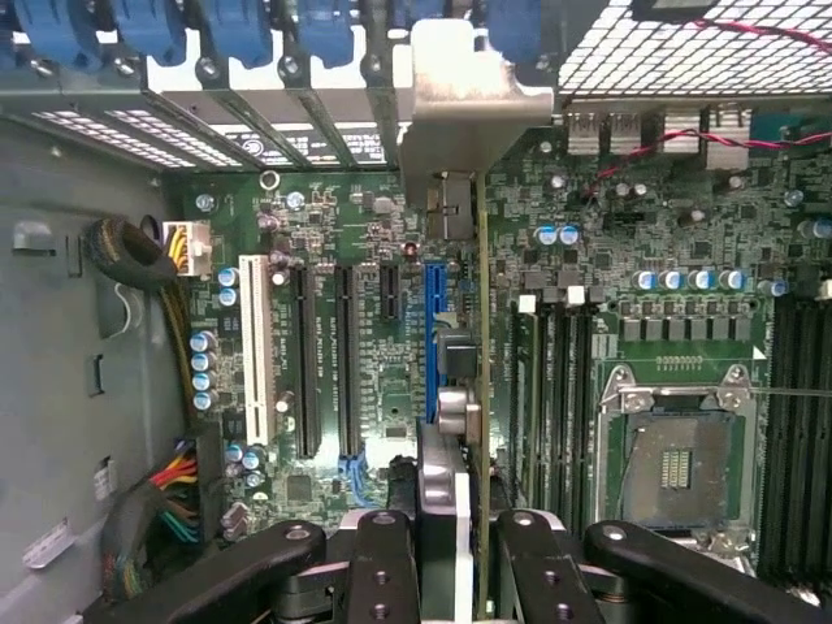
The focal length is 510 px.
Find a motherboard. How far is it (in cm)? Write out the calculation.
Position in the image: (637, 278)
Edges: (192, 322), (772, 338)
Apparent size = √((772 - 192)² + (338 - 322)²) = 580 px
Actual size ≈ 27.3 cm
Depth = focal length · actual size / apparent size = 510 · 27.3 / 580 = 24.0 cm
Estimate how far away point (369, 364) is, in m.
0.24
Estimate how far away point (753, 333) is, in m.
0.24
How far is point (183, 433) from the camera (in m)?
0.23
